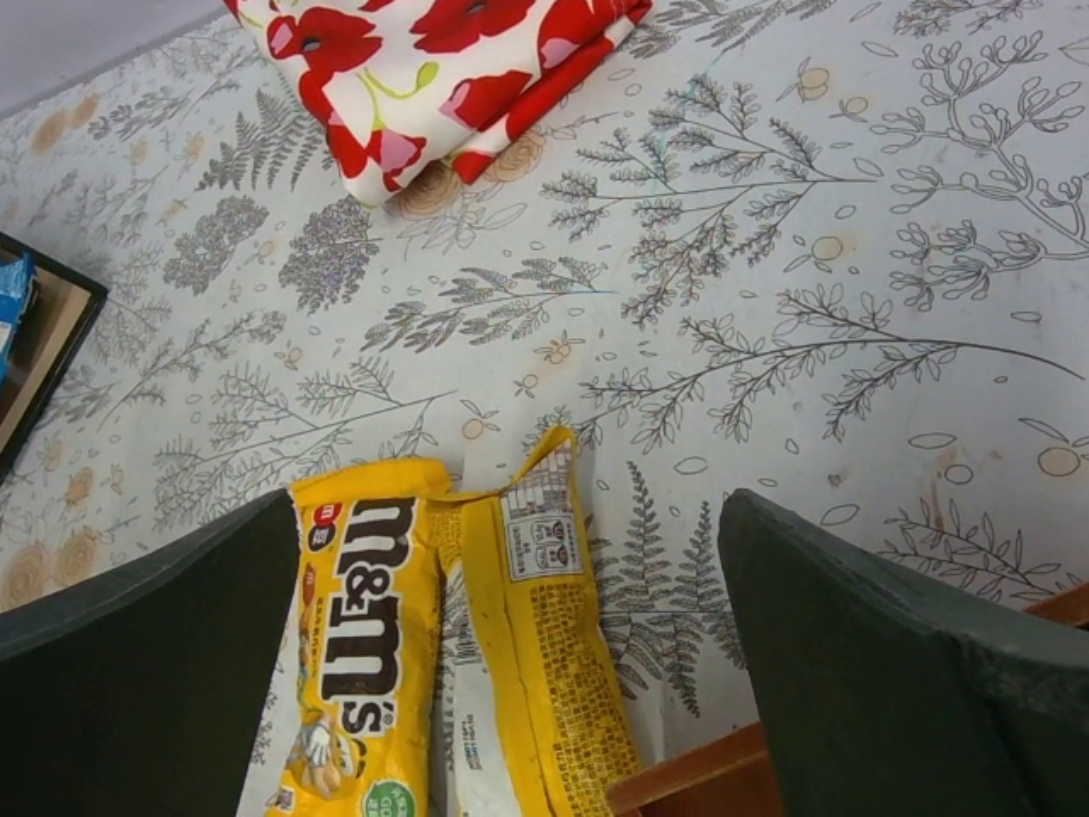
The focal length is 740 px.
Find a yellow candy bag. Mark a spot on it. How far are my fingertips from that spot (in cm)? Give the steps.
Where the fingertips would meet: at (506, 507), depth ≈ 14.9 cm
Yellow candy bag: at (356, 773), depth ≈ 22.2 cm
Forward = object depth - fingertip depth = 22.2 - 14.9 = 7.3 cm
Right of the fingertips ≈ -4.6 cm
Down from the fingertips ≈ 9.0 cm
Straight-line distance = √(forward² + right² + down²) = √(7.3² + (-4.6)² + 9.0²) = 12.5 cm
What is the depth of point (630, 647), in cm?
22.0
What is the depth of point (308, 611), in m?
0.252
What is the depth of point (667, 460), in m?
0.234
